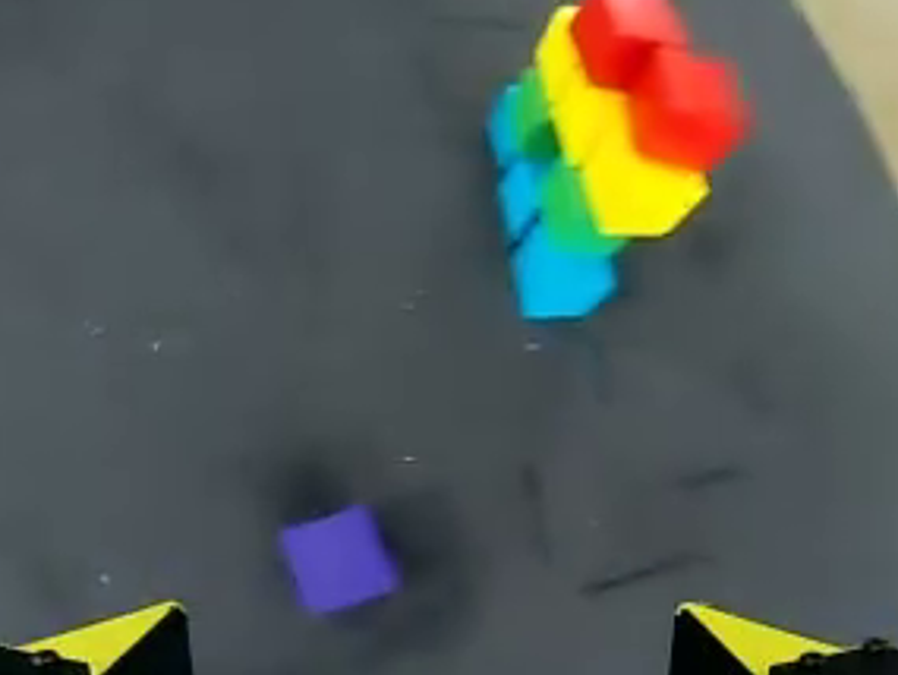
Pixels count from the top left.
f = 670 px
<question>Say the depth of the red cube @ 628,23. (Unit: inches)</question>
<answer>7.8 in</answer>
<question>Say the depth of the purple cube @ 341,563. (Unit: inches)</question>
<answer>8.1 in</answer>
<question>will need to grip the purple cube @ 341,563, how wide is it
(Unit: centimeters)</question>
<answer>3.1 cm</answer>
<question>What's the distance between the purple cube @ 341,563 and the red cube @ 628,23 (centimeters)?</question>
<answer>20.3 cm</answer>
